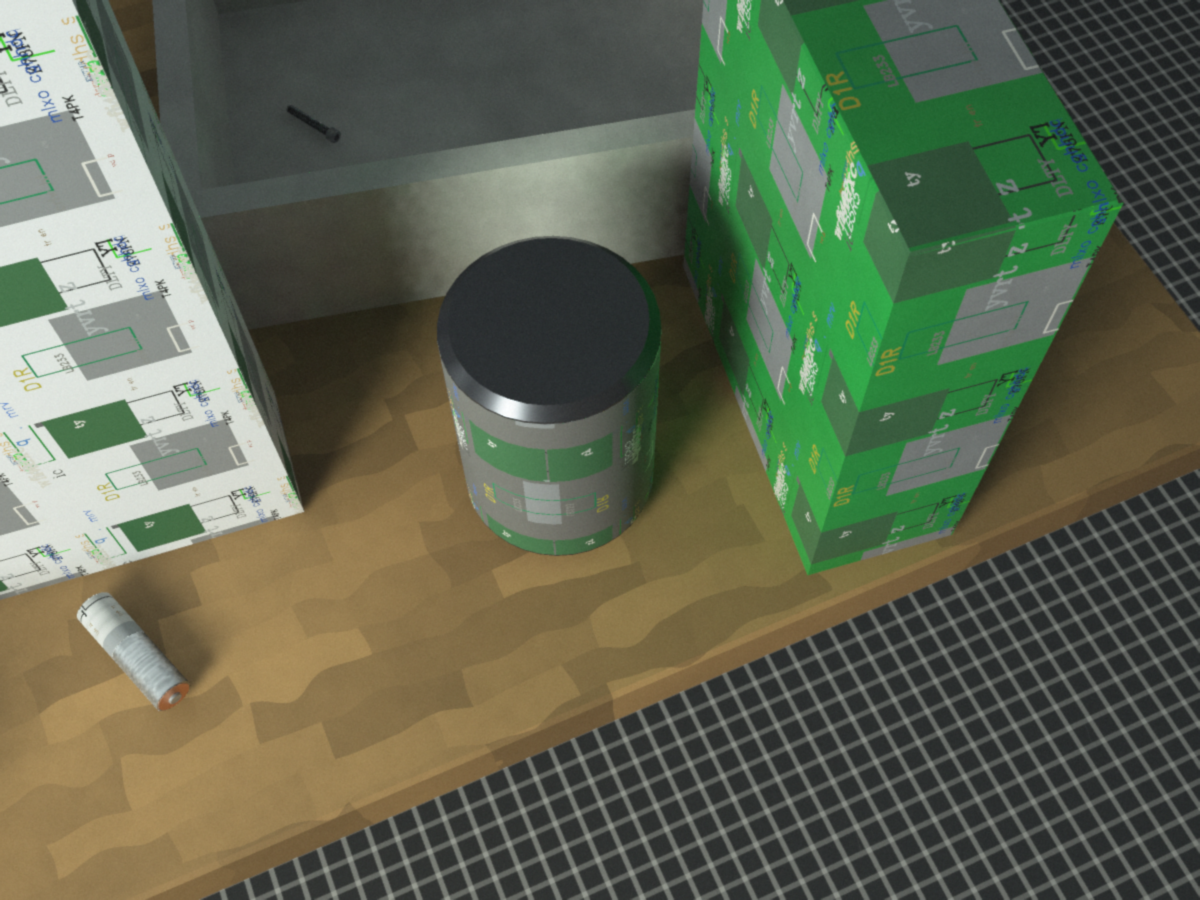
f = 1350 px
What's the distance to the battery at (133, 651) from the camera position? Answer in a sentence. From the lens, the battery at (133, 651) is about 488 mm away.
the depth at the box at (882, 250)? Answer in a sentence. The image puts the box at (882, 250) at a depth of 355 mm.
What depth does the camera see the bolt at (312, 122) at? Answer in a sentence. The bolt at (312, 122) lies at roughly 618 mm from the camera.
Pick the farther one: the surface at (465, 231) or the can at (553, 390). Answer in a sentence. Of the surface at (465, 231) and the can at (553, 390), the camera is farther from the surface at (465, 231).
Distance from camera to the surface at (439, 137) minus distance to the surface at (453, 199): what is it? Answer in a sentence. The surface at (439, 137) sits deeper in the scene than the surface at (453, 199), by 92 mm.
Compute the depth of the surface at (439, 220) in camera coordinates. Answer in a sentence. The surface at (439, 220) has a depth from the camera of 536 mm.
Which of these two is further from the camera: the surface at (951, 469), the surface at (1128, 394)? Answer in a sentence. In terms of distance to the camera, between the surface at (951, 469) and the surface at (1128, 394) the larger belongs to the surface at (1128, 394).
